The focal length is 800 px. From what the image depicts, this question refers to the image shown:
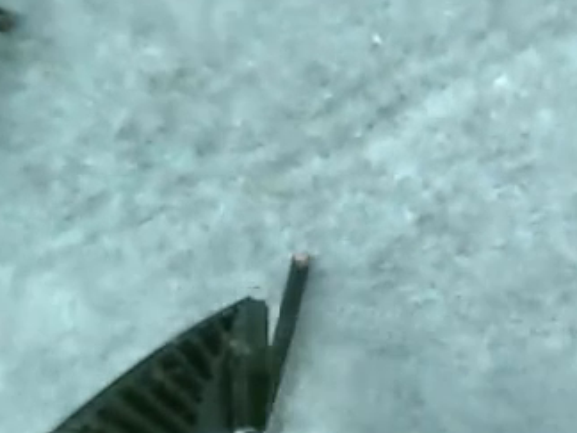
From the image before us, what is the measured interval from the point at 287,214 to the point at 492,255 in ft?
0.120

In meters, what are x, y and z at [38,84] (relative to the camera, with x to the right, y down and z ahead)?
(-0.042, -0.022, 0.138)

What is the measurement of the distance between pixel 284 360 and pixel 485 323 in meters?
0.037

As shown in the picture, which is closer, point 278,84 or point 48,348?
point 278,84

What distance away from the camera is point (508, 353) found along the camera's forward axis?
146 mm

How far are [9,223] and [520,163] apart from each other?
3.58 inches

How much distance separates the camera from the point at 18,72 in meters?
0.138

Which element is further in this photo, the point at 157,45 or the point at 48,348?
the point at 48,348

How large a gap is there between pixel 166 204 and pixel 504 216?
0.194 feet

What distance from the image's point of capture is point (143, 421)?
9.4 cm

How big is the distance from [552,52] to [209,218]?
0.212 ft

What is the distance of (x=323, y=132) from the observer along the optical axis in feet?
0.445

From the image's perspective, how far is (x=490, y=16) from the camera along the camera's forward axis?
12.6cm

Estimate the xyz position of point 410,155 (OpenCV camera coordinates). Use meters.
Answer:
(0.021, -0.010, 0.135)

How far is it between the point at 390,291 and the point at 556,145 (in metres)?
0.039

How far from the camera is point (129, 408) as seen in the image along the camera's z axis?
9.6 cm

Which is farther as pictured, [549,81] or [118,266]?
[118,266]

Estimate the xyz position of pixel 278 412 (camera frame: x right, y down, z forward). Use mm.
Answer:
(-2, 37, 155)

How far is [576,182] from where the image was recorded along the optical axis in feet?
0.437

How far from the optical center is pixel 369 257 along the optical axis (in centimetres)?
14.3

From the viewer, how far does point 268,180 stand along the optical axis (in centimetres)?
14.0
